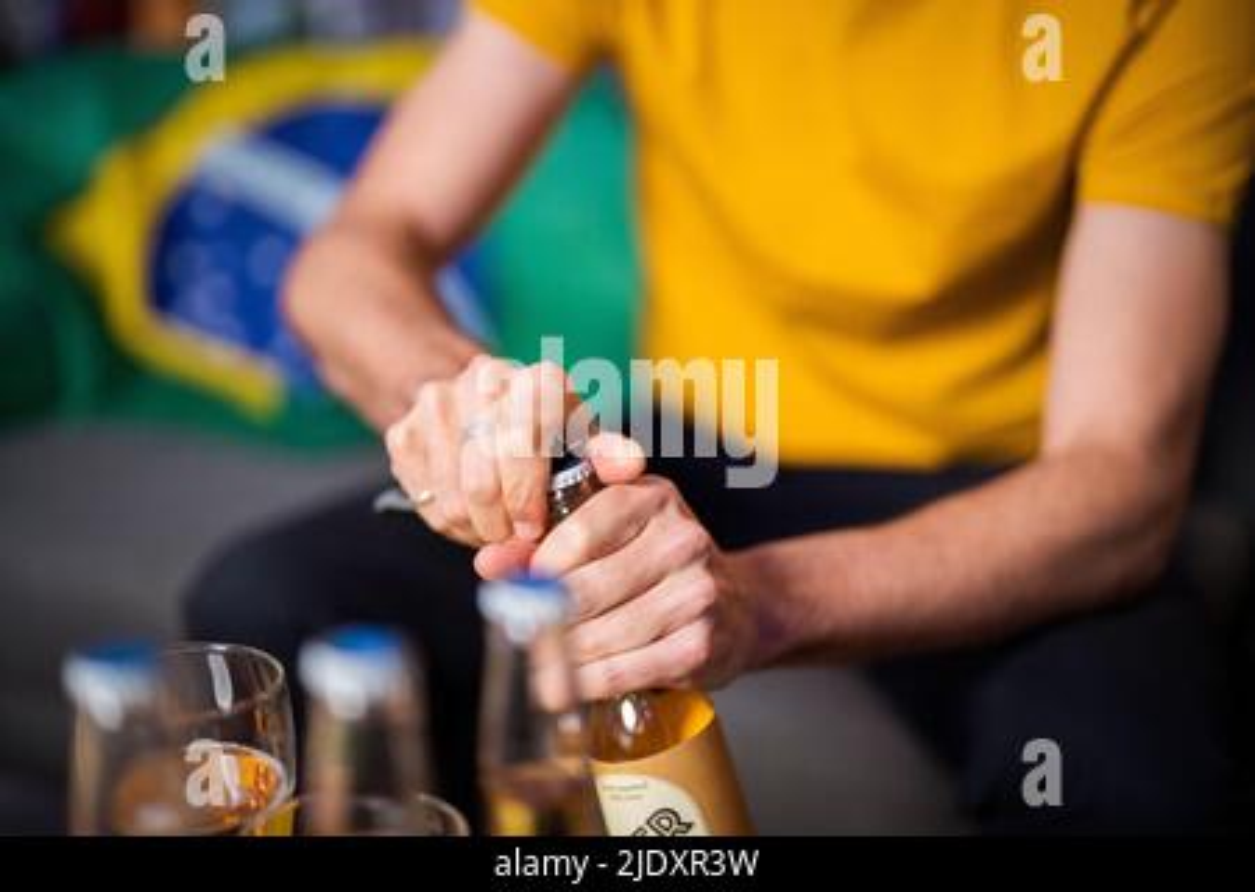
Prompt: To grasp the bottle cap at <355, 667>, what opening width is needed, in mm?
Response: 33

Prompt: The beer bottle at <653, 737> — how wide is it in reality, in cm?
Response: 5.9

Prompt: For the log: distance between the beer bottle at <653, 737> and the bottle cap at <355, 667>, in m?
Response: 0.290

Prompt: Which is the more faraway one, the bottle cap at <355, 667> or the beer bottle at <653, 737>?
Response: beer bottle

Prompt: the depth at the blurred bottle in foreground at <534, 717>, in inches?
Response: 43.0

